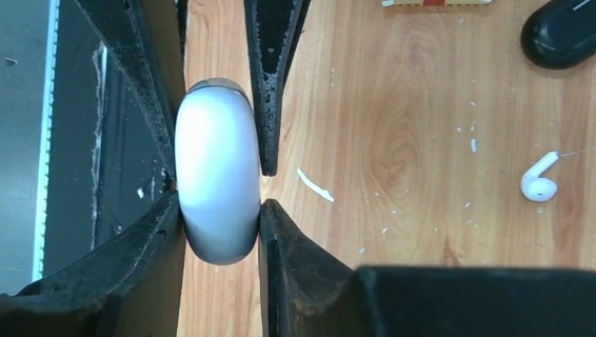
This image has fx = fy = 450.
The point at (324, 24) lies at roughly 0.323 m from the camera.
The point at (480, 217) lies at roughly 0.305 m from the camera.
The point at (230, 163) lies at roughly 0.115 m from the camera.
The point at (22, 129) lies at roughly 0.385 m from the camera.
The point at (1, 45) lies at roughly 0.388 m from the camera.
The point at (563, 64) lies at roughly 0.276 m from the camera.
